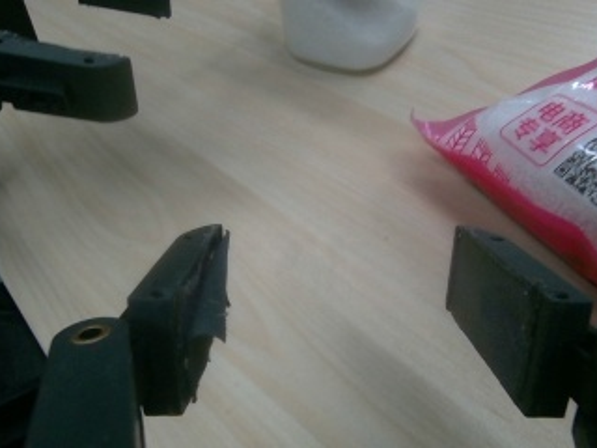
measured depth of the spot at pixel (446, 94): 21.9 cm
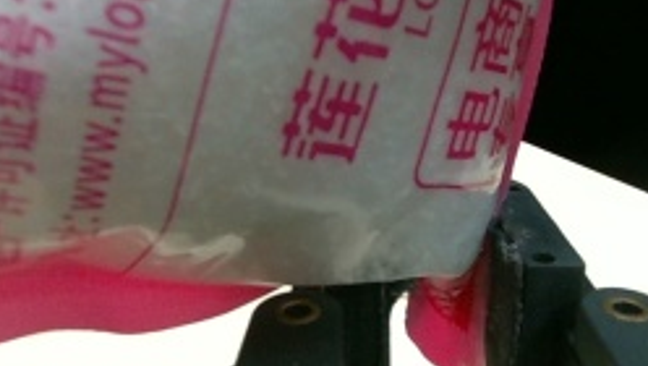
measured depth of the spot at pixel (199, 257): 6.9 cm
